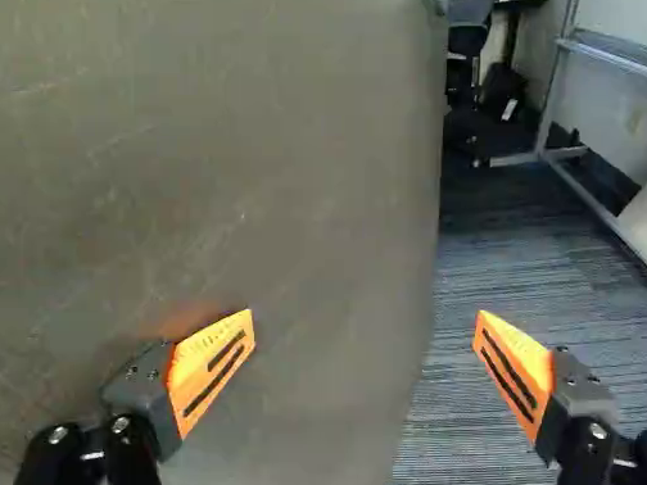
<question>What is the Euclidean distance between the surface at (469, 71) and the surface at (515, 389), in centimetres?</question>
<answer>Approximately 186.2 centimetres.</answer>
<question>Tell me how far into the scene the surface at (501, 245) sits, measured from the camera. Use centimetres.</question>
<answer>132.4 centimetres from the camera.</answer>
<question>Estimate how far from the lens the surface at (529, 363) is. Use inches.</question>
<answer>4.8 inches or so.</answer>
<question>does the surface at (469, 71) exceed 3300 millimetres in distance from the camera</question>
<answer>Nope</answer>
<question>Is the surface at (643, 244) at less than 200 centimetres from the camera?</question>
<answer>Yep</answer>
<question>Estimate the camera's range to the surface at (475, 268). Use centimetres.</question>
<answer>125.8 centimetres, roughly.</answer>
